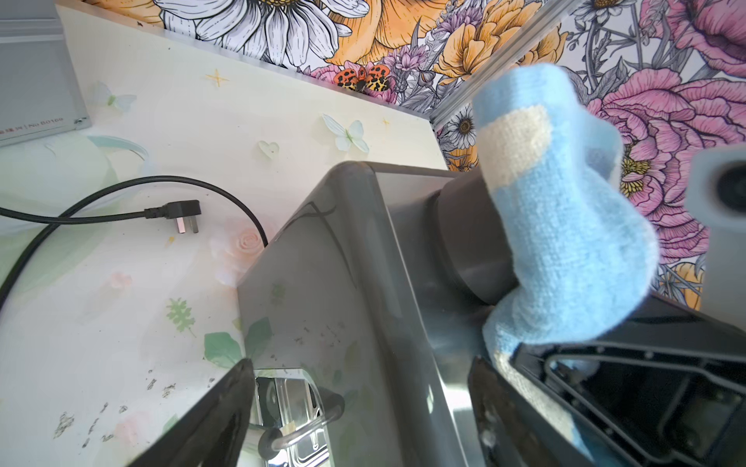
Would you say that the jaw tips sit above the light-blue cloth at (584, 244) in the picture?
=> No
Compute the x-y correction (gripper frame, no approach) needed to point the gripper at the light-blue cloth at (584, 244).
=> Right by 7.4 cm, up by 4.3 cm
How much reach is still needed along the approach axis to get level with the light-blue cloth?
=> 1.4 cm
